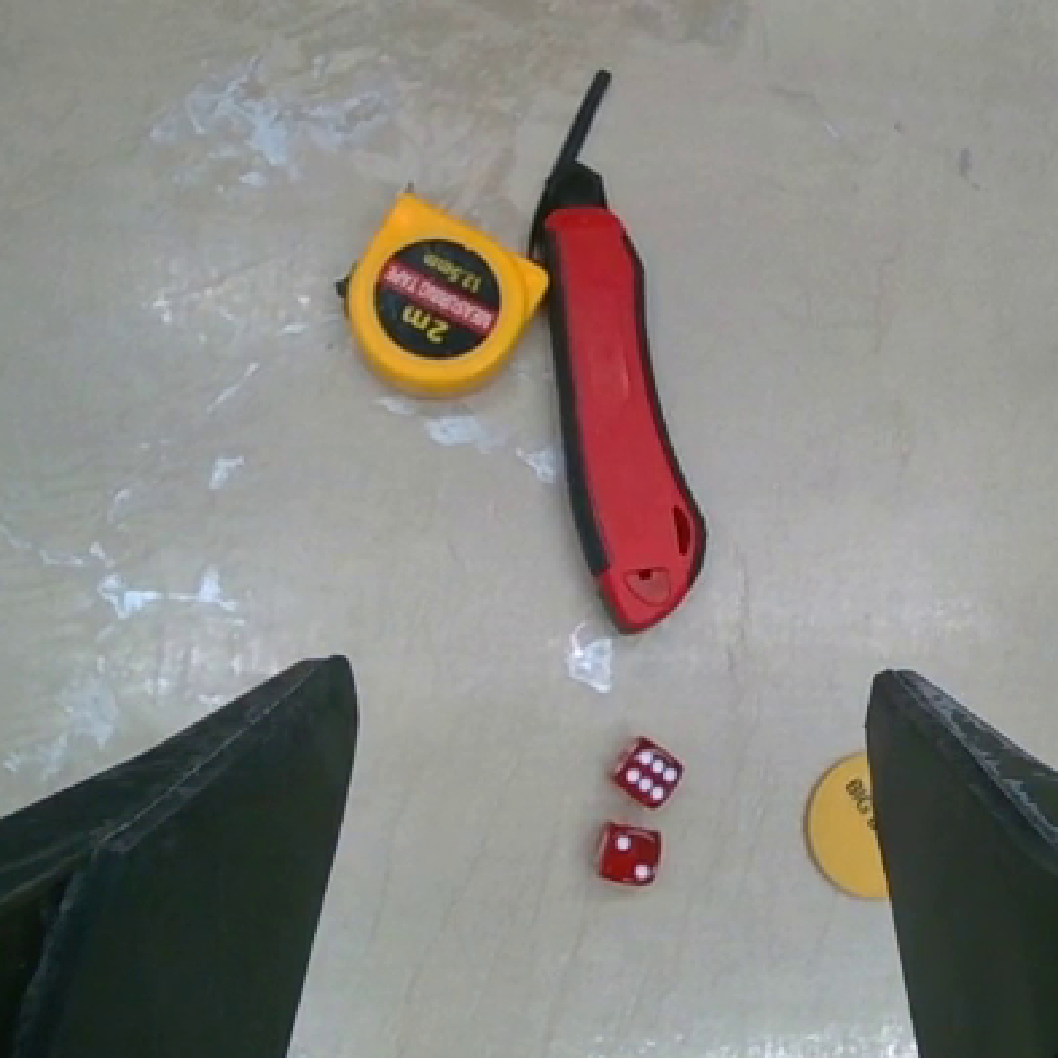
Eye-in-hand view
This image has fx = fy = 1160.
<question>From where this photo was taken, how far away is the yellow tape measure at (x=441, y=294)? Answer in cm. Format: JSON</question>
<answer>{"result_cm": 37.2}</answer>
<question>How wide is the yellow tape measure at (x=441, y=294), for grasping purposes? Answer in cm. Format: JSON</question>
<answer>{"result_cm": 5.6}</answer>
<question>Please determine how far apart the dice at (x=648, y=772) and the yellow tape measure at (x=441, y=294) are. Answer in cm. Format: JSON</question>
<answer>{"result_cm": 16.7}</answer>
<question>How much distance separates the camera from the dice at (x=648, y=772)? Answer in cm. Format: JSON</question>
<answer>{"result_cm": 37.0}</answer>
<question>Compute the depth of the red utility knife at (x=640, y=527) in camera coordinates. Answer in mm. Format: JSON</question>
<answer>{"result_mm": 373}</answer>
